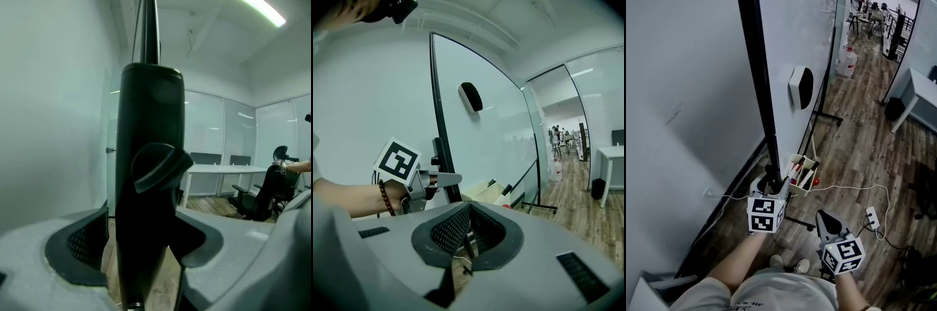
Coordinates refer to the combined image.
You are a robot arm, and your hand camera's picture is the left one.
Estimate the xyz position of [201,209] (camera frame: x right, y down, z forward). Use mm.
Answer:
(897, 1017, 1868)

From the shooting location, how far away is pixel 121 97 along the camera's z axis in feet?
0.214

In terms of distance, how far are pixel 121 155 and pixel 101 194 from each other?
1676 millimetres

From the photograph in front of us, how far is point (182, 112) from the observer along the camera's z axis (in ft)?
0.235

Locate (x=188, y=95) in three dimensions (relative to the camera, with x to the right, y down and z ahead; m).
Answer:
(0.756, -1.317, 2.164)

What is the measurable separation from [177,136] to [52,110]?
31.86 inches

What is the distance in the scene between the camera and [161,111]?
0.066 meters

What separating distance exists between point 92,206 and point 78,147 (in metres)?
0.795

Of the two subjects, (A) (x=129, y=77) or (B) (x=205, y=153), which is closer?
(A) (x=129, y=77)

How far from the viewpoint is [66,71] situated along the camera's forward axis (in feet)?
1.581

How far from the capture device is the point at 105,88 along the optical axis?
128.0 centimetres

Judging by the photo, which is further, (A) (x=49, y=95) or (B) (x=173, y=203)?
(A) (x=49, y=95)

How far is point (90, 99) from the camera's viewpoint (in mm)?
920

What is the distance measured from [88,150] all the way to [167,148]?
46.12 inches

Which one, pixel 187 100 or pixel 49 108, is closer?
pixel 49 108

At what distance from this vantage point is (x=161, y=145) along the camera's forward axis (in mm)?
64

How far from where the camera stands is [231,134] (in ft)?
7.679
